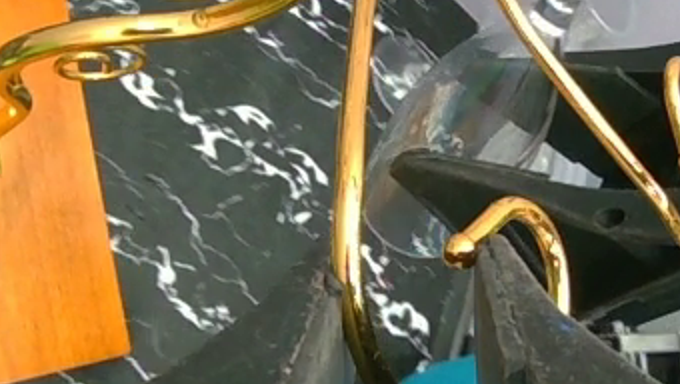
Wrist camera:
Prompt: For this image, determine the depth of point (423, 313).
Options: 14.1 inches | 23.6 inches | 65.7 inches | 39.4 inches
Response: 23.6 inches

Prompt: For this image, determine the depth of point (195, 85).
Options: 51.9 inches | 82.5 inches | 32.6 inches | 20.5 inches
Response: 20.5 inches

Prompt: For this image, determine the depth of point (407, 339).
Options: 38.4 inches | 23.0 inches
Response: 23.0 inches

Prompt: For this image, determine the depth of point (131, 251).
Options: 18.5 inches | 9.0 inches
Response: 18.5 inches

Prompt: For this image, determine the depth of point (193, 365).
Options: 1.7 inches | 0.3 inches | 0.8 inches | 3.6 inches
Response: 3.6 inches

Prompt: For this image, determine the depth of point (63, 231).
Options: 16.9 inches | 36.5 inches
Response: 16.9 inches

